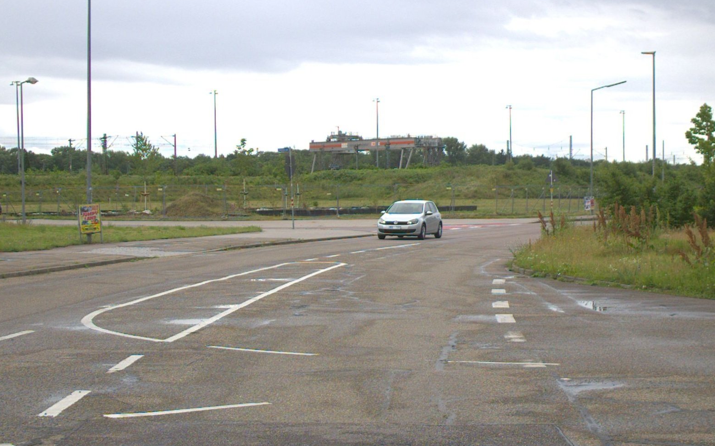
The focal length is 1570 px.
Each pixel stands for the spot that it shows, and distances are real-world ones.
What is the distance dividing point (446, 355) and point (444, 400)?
3.87m

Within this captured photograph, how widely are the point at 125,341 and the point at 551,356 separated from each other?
190 inches

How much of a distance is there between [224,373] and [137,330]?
478 cm

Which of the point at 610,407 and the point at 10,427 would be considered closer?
the point at 10,427

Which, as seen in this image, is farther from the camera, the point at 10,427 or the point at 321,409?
the point at 321,409

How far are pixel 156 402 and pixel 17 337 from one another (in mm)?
6267

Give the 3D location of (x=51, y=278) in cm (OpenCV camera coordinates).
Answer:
(-564, 101, 2890)

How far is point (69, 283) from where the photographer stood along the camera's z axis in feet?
91.5

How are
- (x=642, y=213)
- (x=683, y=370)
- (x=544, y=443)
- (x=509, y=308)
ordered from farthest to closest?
(x=642, y=213)
(x=509, y=308)
(x=683, y=370)
(x=544, y=443)

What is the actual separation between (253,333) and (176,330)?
1.00 m

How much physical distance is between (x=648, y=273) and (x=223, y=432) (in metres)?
19.6

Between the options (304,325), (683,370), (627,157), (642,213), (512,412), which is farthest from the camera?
(627,157)

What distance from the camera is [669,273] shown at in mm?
28754

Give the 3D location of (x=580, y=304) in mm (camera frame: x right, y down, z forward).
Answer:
(3495, 1262, 24577)

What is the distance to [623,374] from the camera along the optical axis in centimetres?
1439

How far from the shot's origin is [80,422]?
1111 cm

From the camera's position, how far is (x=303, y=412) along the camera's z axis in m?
11.8

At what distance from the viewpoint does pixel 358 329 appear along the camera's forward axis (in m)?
19.6

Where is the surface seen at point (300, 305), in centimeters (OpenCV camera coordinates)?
(-85, 123, 2363)

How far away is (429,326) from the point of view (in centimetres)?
2011

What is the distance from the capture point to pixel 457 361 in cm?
1592

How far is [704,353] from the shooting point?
648 inches

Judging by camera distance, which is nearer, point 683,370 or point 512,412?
point 512,412
